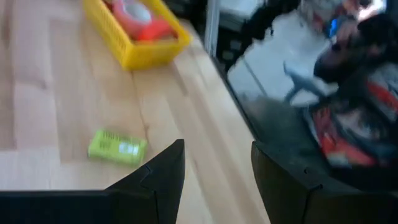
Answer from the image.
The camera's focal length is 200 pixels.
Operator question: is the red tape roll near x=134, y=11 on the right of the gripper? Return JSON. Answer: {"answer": false}
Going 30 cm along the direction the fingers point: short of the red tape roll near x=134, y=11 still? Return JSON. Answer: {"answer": false}
